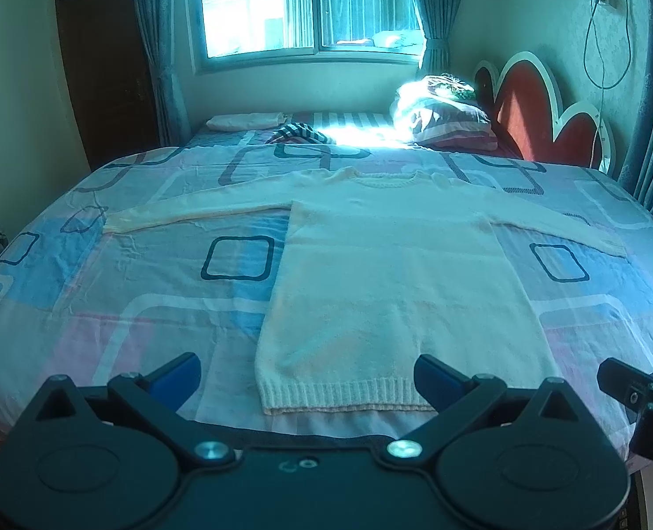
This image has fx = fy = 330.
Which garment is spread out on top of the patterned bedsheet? A white long-sleeved sweater
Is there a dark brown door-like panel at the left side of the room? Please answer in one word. Yes
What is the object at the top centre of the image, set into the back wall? A window
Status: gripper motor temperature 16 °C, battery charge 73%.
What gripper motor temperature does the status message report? The reported gripper motor temperature is 16 °C.
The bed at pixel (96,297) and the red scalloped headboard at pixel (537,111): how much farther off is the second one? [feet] Approximately 2.9 feet
